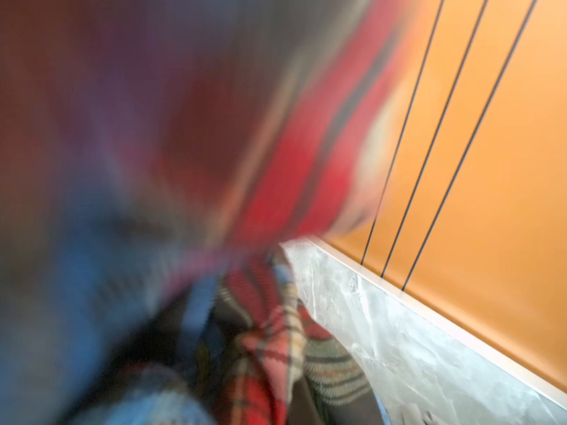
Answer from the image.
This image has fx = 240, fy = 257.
Which is further into the scene, the spot at x=549, y=30 or the spot at x=376, y=285?
the spot at x=376, y=285
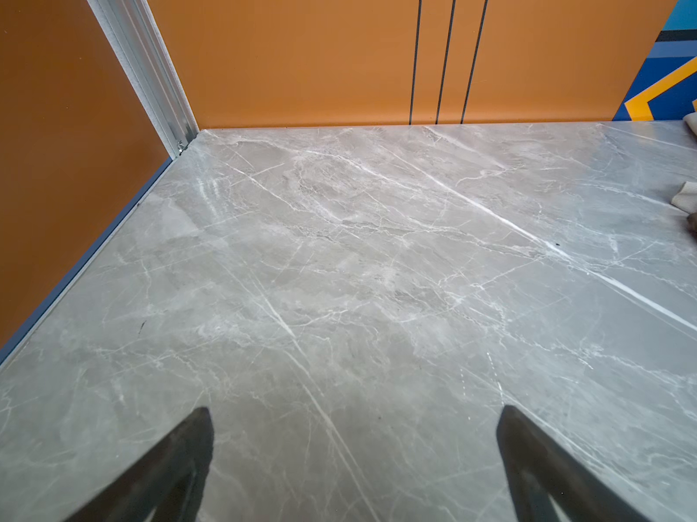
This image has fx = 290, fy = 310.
Which is further into the scene, the spot at x=175, y=487 or the spot at x=312, y=98?
the spot at x=312, y=98
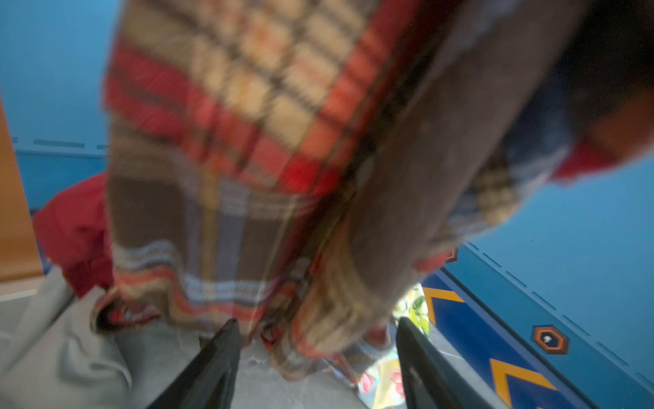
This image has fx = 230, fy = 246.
Which is further into the scene, the spot at x=565, y=397 or the spot at x=208, y=366?
the spot at x=565, y=397
